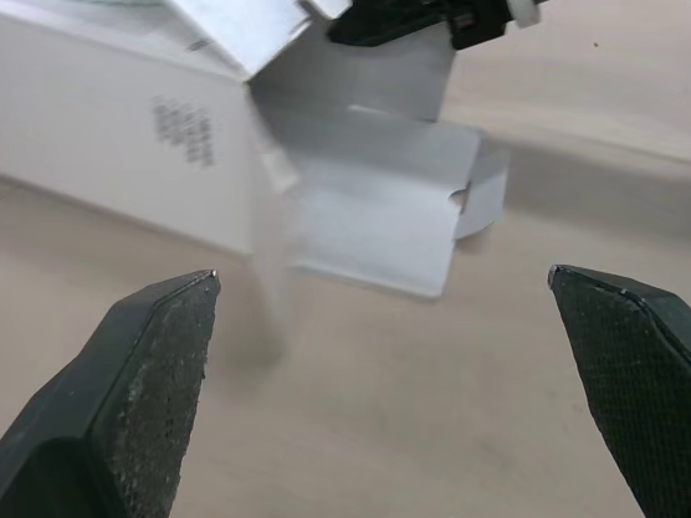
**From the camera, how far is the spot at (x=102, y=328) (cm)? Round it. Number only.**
7

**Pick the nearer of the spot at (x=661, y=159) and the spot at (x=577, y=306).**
spot at (x=577, y=306)

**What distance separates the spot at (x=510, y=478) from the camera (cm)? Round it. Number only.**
14

